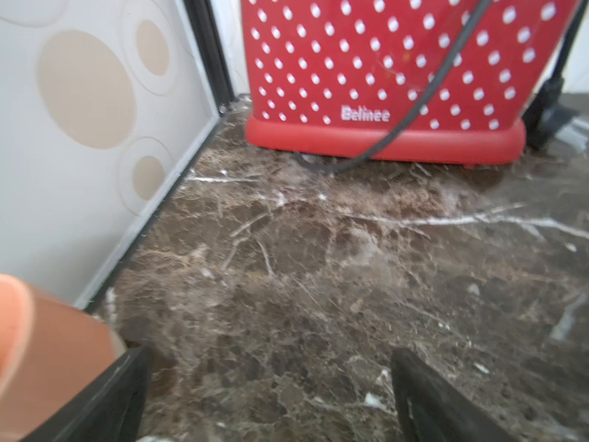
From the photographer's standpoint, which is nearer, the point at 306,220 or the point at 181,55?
the point at 306,220

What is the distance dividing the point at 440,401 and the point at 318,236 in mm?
161

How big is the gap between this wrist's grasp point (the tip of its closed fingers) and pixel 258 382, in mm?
87

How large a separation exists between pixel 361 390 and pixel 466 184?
0.202m

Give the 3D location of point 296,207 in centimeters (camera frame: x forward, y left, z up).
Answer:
(25.2, 0.0, 1.2)

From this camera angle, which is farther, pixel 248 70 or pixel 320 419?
pixel 248 70

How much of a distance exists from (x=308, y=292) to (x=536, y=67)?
0.230 meters

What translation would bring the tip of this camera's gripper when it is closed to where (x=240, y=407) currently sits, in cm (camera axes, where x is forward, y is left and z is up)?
(6.1, 2.5, -6.2)

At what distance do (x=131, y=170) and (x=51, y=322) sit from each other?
0.775 ft

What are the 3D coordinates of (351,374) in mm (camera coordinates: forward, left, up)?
(165, -35, -93)

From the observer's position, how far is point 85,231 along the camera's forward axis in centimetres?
25.0

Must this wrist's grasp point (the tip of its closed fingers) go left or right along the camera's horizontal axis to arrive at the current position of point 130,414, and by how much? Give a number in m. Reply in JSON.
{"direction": "left", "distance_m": 0.045}

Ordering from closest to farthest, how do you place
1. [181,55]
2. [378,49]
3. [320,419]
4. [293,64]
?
[320,419], [378,49], [293,64], [181,55]

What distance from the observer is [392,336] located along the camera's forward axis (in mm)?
178

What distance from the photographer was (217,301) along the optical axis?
19.9 cm

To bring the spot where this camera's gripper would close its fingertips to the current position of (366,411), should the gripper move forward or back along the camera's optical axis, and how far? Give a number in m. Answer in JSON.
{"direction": "forward", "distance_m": 0.058}

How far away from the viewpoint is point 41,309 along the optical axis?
0.108 meters

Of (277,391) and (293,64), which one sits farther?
(293,64)

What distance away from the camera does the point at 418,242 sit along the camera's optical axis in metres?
0.220

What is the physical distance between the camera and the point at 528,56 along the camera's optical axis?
0.196 m

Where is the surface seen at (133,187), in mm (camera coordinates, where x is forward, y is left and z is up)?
(305, 214, 41)

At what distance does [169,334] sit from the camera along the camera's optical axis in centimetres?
18.4

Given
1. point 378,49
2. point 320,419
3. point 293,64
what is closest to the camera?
point 320,419

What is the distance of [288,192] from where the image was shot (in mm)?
266

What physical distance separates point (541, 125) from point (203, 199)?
0.338 meters

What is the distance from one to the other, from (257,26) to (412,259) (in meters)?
0.232

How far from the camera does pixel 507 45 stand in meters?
0.194
